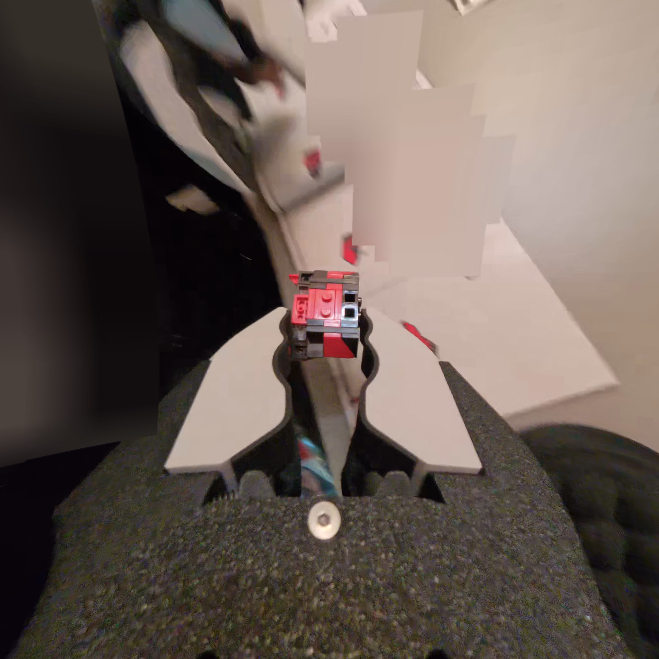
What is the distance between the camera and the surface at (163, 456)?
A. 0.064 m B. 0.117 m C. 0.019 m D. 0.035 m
A
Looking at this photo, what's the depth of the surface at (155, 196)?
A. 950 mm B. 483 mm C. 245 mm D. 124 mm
C
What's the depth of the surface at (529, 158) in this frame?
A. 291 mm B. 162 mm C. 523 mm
B
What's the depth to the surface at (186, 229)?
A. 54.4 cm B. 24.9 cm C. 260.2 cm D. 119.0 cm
B
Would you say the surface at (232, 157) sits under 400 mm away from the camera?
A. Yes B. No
A
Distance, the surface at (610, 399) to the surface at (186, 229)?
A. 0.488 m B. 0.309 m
B
